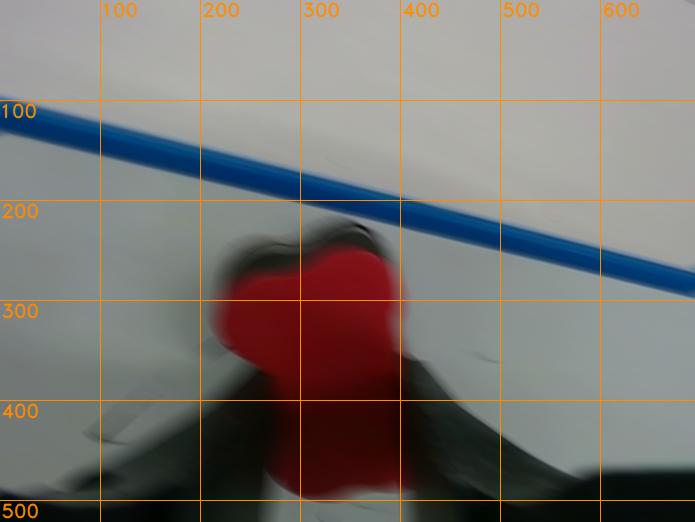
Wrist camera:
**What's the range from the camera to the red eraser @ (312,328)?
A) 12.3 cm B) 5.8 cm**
A) 12.3 cm

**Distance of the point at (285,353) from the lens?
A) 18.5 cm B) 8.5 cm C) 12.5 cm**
C) 12.5 cm

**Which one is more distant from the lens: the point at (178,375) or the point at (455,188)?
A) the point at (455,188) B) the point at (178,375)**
A) the point at (455,188)

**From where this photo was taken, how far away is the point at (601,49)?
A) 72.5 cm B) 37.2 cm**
B) 37.2 cm

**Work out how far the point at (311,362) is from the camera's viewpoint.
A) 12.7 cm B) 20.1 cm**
A) 12.7 cm

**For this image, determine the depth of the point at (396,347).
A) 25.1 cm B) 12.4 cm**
B) 12.4 cm

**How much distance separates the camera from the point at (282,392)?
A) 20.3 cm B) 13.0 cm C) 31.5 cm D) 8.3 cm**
B) 13.0 cm

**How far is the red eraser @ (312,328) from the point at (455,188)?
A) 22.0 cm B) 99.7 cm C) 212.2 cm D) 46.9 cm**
A) 22.0 cm

